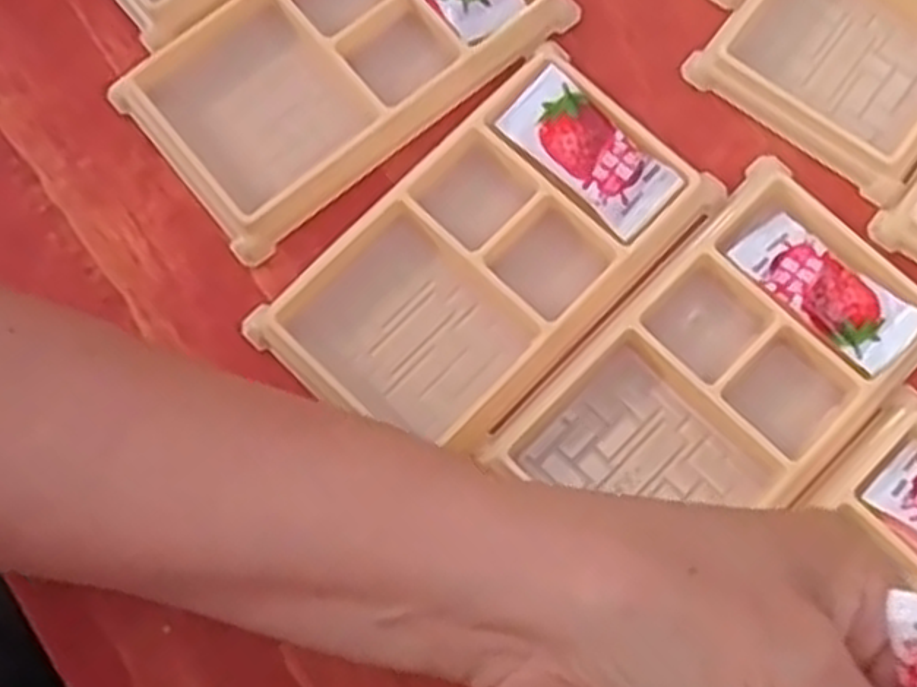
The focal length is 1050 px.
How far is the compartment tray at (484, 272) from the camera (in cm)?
32.8
